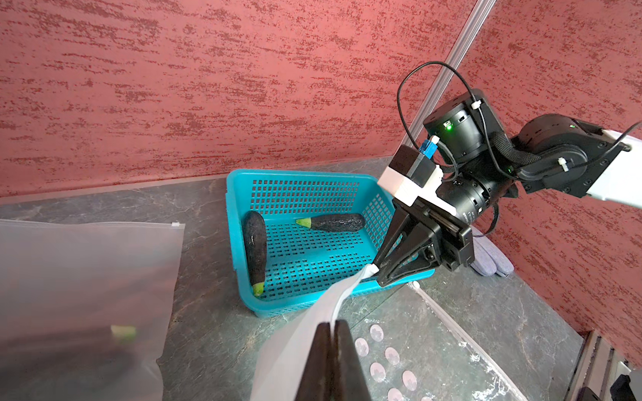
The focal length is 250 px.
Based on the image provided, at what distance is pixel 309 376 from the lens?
2.78 inches

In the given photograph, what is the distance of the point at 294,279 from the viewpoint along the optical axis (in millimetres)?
483

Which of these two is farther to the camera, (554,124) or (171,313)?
(171,313)

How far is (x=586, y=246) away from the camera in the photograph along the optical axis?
24.64 inches

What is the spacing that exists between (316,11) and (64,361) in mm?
610

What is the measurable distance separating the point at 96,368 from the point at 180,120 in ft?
1.25

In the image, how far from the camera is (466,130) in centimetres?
28.6

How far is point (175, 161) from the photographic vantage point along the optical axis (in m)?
0.56

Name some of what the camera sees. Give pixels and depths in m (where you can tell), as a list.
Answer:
- green stem (258, 289)
- teal perforated plastic basket (301, 175): 0.535 m

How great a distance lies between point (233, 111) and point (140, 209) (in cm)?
24.9

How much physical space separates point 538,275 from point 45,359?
1023 millimetres

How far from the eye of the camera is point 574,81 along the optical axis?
59.0 cm

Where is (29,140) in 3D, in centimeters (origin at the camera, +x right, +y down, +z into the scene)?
(-45.4, -8.8, 41.5)

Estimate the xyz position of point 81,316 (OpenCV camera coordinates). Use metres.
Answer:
(-0.313, 0.141, 0.354)

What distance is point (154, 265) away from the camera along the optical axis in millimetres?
424

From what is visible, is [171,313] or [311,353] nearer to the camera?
[311,353]

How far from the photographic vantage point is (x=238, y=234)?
1.277 feet

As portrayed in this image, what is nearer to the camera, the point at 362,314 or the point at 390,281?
the point at 390,281
